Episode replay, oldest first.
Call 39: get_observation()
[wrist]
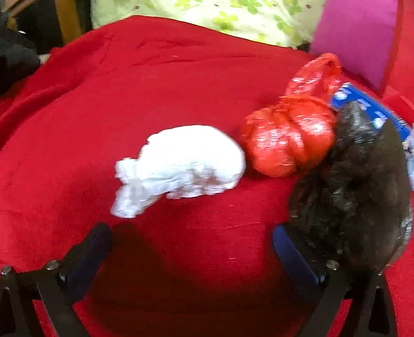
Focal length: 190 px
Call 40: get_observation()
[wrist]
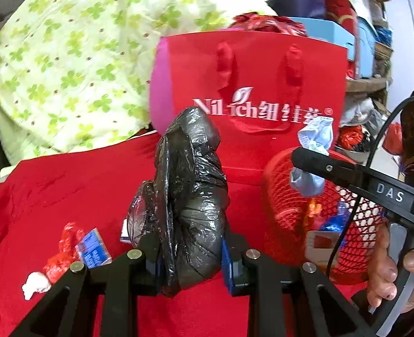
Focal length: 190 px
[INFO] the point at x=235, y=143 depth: 393 millimetres.
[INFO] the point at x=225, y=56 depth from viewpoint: 289 millimetres.
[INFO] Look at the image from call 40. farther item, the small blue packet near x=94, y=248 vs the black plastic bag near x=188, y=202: The small blue packet.
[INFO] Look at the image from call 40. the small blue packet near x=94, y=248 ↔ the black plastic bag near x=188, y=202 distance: 276 millimetres.
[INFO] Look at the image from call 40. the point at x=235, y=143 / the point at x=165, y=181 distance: 313 millimetres.
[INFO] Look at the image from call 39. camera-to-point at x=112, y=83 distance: 241 millimetres.
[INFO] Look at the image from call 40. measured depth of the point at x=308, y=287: 58 millimetres.
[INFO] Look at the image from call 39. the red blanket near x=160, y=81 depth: 231 millimetres.
